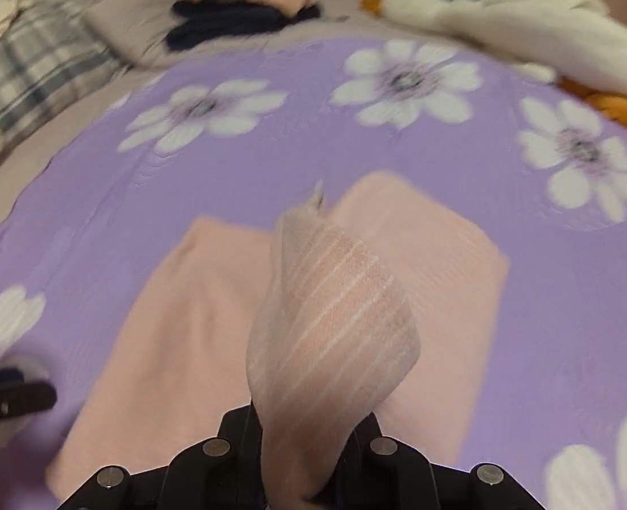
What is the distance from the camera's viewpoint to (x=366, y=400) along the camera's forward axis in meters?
0.072

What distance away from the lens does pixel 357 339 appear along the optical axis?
73 mm

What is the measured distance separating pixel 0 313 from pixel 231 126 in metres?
0.368

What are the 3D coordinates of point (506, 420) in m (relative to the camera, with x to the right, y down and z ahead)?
(0.126, 0.102, 0.183)

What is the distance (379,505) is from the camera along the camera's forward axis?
2.42 inches

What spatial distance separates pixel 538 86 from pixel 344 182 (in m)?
0.430

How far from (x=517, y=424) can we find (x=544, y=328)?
9.0 centimetres

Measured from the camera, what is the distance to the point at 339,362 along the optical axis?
0.072m

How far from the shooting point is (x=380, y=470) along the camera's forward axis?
6.9cm

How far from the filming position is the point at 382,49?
531 millimetres

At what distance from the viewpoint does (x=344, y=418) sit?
0.236 feet

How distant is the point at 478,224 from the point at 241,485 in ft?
1.033

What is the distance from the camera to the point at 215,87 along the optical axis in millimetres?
564

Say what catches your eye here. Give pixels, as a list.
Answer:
- garment [333,322]

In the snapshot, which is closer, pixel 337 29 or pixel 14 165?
pixel 14 165

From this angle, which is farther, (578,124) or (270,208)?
(578,124)

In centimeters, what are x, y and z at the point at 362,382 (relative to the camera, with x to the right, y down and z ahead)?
(1.1, 2.7, 7.2)

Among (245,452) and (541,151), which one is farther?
(541,151)
